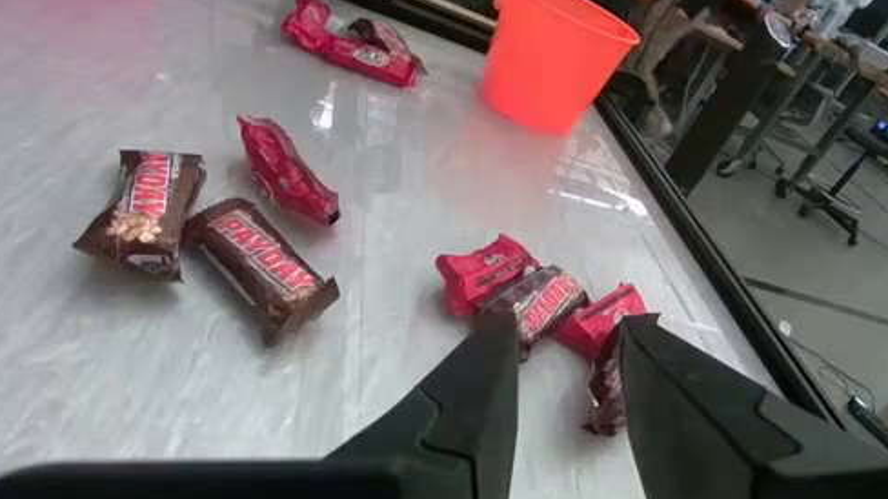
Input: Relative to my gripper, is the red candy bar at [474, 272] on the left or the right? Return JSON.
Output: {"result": "left"}
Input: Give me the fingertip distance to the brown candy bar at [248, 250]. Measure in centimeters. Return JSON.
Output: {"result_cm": 20.9}
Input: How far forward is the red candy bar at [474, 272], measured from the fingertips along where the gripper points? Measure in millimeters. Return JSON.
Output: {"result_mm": 206}
